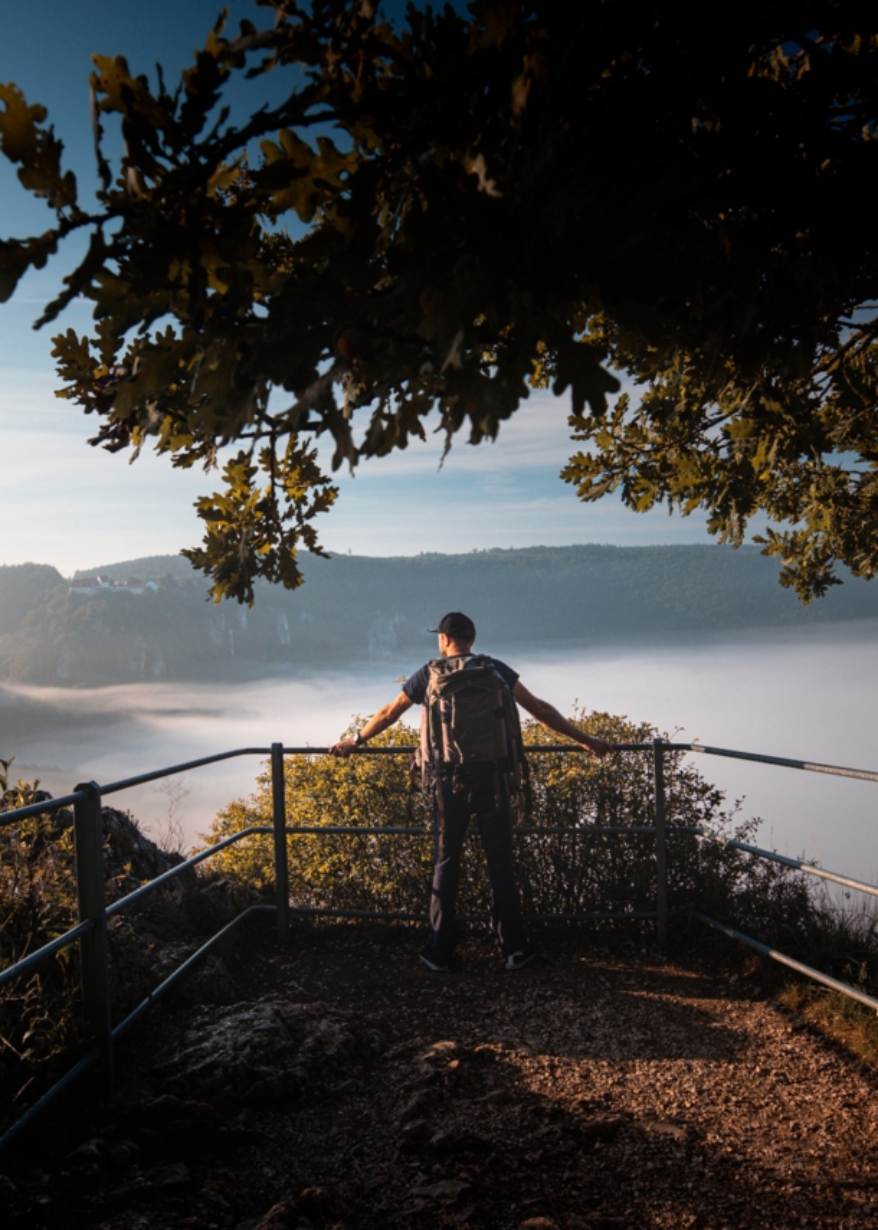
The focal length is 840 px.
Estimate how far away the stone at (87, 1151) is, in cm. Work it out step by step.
Edges: (64, 1160), (103, 1142)
Real size ≈ 14.3 cm
Size in the image = √((103 - 64)² + (1160 - 1142)²) = 43 px
Depth = focal length · real size / size in the image = 840 · 14.3 / 43 = 279.3 cm
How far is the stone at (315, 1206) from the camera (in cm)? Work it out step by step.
Edges: (296, 1203), (335, 1203)
Real size ≈ 12.1 cm
Size in the image = 335 - 296 = 39 px
Depth = focal length · real size / size in the image = 840 · 12.1 / 39 = 260.6 cm
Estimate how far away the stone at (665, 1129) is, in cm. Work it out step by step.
Edges: (642, 1125), (687, 1134)
Real size ≈ 16.8 cm
Size in the image = √((687 - 642)² + (1134 - 1125)²) = 46 px
Depth = focal length · real size / size in the image = 840 · 16.8 / 46 = 306.8 cm
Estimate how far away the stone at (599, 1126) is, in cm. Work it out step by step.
Edges: (579, 1130), (625, 1121)
Real size ≈ 17.0 cm
Size in the image = √((625 - 579)² + (1130 - 1121)²) = 47 px
Depth = focal length · real size / size in the image = 840 · 17.0 / 47 = 303.8 cm
